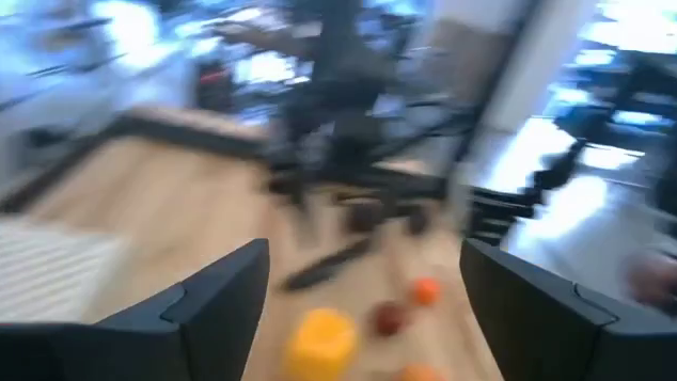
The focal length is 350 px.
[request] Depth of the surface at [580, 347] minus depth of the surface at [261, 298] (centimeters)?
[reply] -3.4 cm
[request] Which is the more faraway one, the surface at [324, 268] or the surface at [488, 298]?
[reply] the surface at [324, 268]
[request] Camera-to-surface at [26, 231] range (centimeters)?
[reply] 30.2 cm
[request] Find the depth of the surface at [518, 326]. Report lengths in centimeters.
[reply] 7.8 cm
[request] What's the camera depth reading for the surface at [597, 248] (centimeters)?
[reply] 277.7 cm
